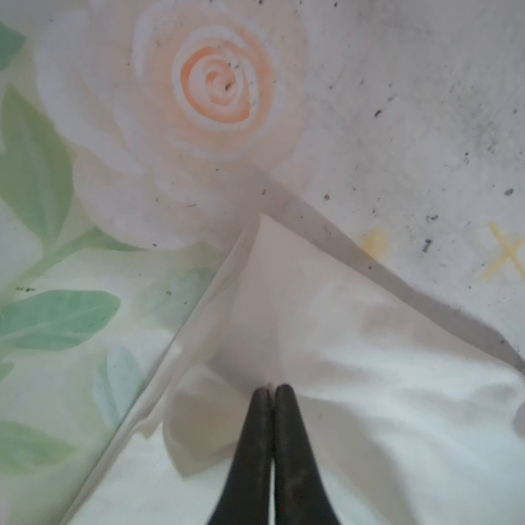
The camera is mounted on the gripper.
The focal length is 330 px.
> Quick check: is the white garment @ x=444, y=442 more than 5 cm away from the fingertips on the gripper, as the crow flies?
Yes.
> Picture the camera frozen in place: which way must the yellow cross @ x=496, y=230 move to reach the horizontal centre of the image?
left
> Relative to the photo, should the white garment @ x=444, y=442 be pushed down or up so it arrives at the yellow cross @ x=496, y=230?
up
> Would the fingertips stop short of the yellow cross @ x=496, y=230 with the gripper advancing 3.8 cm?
Yes.
